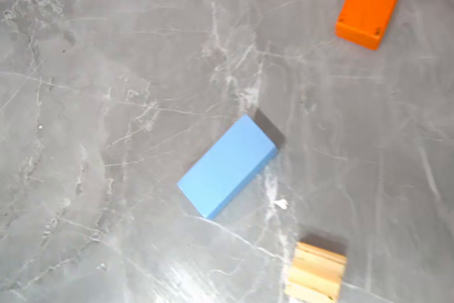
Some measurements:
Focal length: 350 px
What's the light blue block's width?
My estimate is 1.2 inches.
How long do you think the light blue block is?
That's around 2.3 inches.
